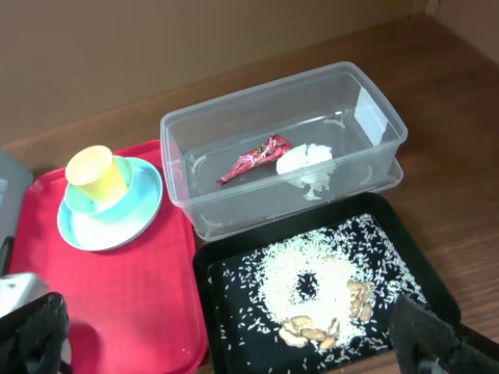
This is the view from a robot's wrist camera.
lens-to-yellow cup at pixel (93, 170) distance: 50 cm.
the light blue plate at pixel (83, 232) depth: 55 cm.
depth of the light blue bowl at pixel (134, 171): 56 cm.
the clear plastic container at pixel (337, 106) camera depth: 57 cm.
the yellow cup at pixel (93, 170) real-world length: 9 cm.
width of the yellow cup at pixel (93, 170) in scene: 7 cm.
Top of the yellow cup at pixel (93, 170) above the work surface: 9 cm.
